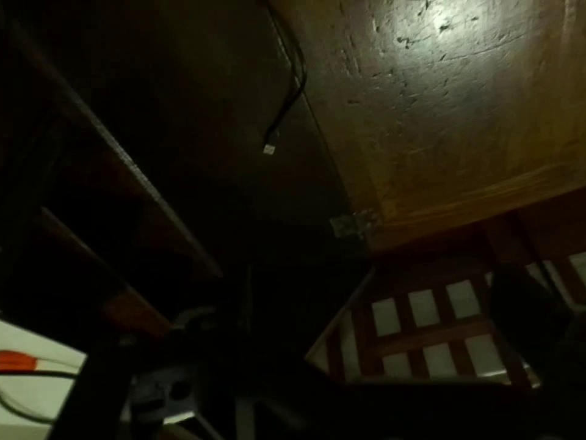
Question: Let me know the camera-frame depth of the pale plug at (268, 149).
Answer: around 53.2 centimetres

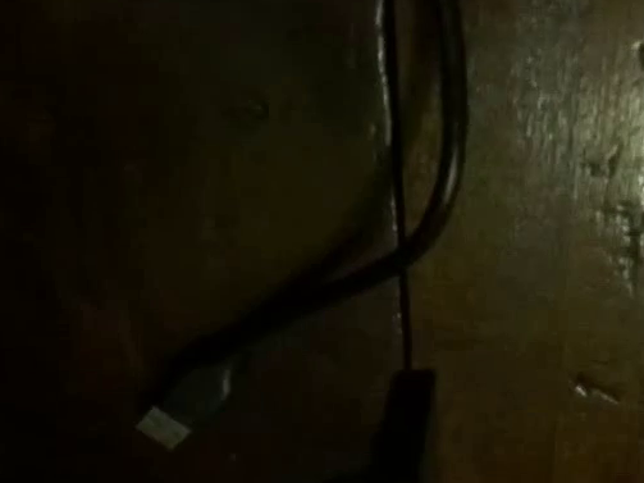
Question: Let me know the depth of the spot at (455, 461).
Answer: around 24.7 centimetres

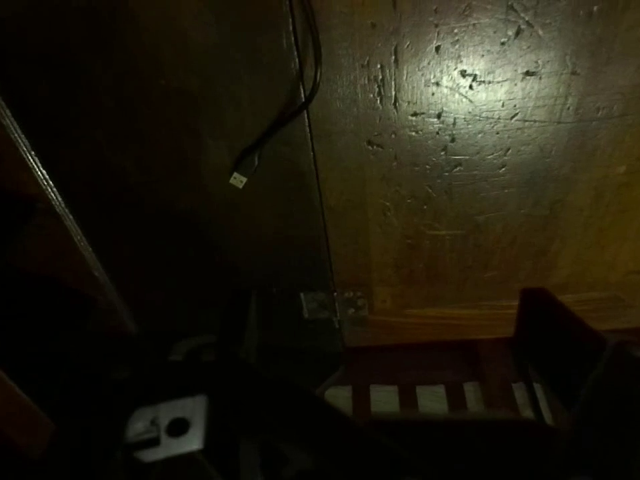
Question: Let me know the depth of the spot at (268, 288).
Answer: around 48.5 centimetres

